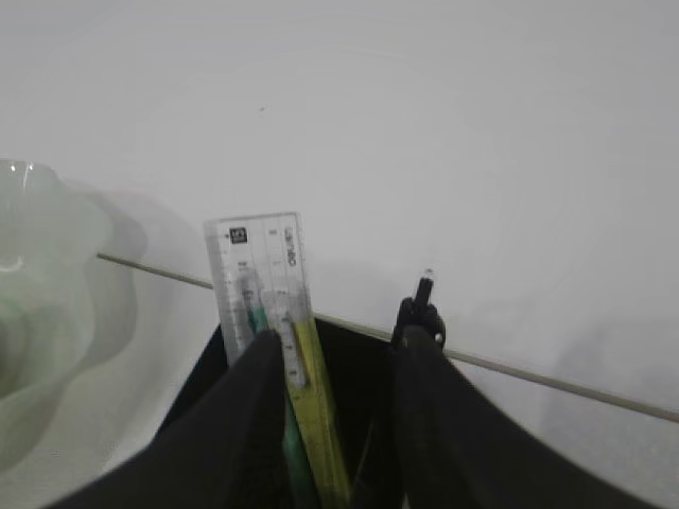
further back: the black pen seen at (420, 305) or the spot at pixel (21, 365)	the spot at pixel (21, 365)
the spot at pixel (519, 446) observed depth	7.3 cm
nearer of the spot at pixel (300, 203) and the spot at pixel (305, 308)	the spot at pixel (305, 308)
